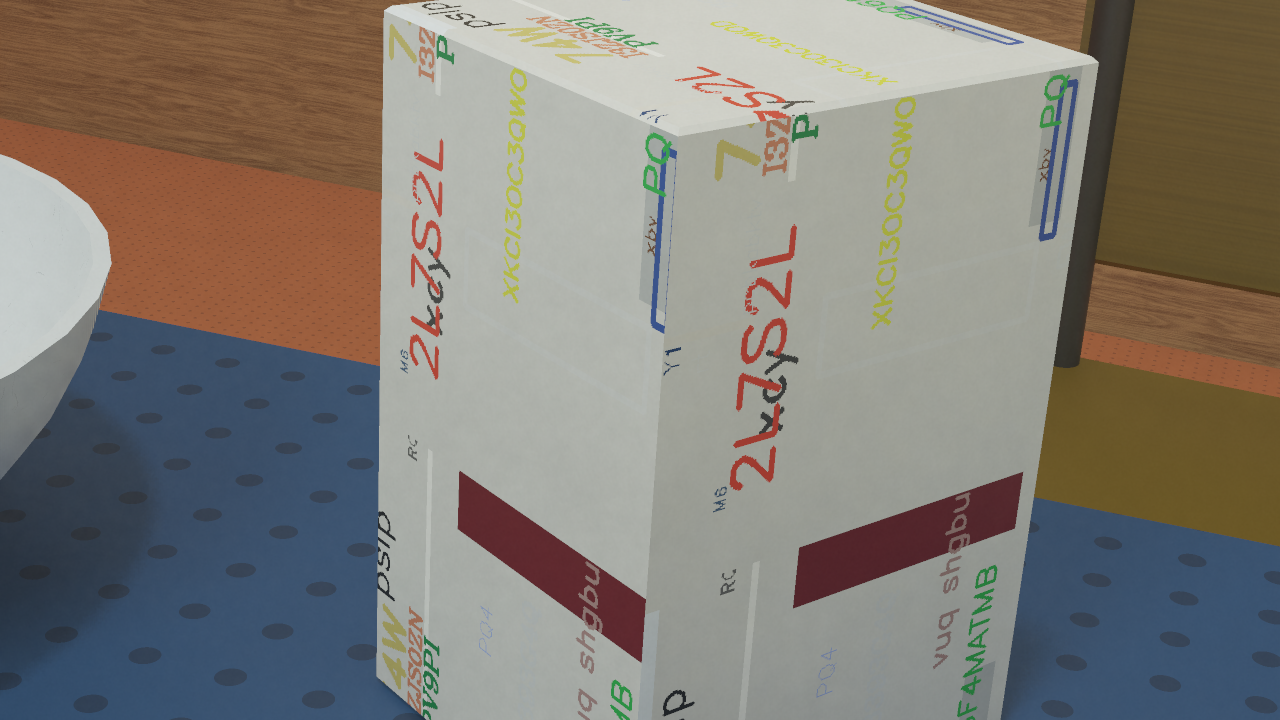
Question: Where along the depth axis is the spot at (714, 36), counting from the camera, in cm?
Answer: 28.9

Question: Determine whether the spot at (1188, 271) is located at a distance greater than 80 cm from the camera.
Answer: yes

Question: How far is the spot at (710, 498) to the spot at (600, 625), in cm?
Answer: 2.5

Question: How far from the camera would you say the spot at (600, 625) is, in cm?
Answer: 28.2

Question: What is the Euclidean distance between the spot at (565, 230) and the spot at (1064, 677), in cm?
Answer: 13.5

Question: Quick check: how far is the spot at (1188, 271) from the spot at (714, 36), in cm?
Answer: 130.6

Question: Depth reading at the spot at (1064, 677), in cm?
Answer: 35.1

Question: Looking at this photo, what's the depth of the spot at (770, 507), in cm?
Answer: 28.1

